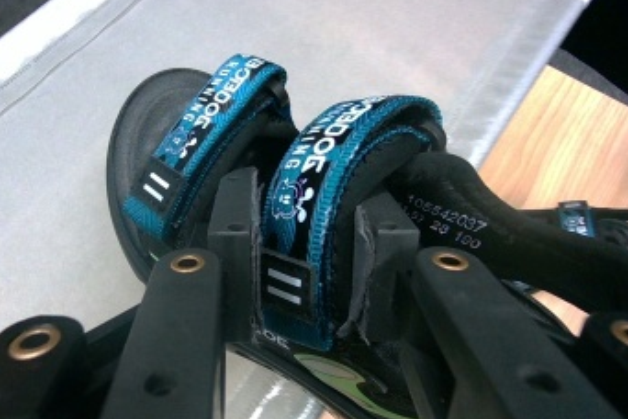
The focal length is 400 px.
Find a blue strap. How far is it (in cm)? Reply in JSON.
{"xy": [235, 96], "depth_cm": 12.6}
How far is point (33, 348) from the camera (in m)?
0.06
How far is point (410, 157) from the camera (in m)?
0.11
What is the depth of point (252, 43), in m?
0.24
